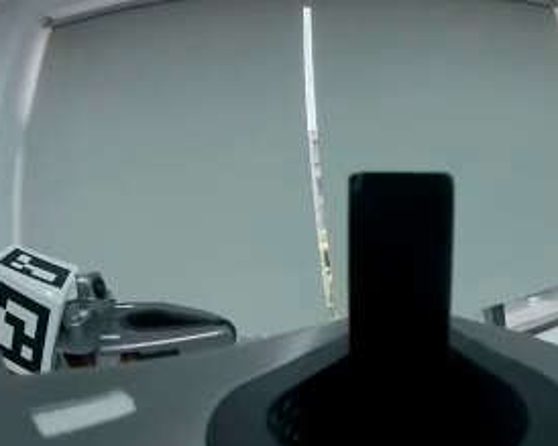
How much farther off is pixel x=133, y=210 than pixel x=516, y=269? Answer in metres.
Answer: 0.34 meters
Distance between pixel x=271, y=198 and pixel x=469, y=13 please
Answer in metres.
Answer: 1.61 meters
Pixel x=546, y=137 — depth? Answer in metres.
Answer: 1.24 meters
